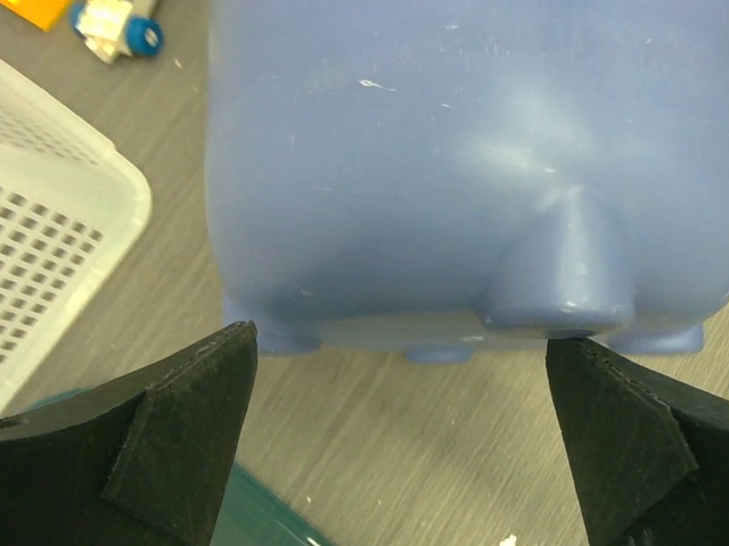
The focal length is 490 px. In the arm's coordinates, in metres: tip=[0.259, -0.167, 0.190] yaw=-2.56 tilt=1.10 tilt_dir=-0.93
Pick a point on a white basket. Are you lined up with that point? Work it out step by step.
White basket: pixel (38, 199)
Spot straight below the gripper: (432, 364)
Gap right in the picture: about -0.238 m
Gap up in the picture: about 0.097 m
Picture right, in the arm's axes = (cos(yaw), sin(yaw)) = (cos(-2.56), sin(-2.56)) = (-0.836, -0.549)
Picture up, in the arm's axes = (-sin(yaw), cos(yaw)) = (0.549, -0.836)
Move = gap right * picture right + gap up * picture up = -0.238 * (-0.836, -0.549) + 0.097 * (0.549, -0.836) = (0.252, 0.050) m
Goal = tip + move = (0.259, -0.167) + (0.252, 0.050) = (0.511, -0.117) m
Length of the move = sqrt(0.252^2 + 0.050^2) = 0.257 m
Lined up (within 0.02 m)? 0.257 >= 0.02, so no
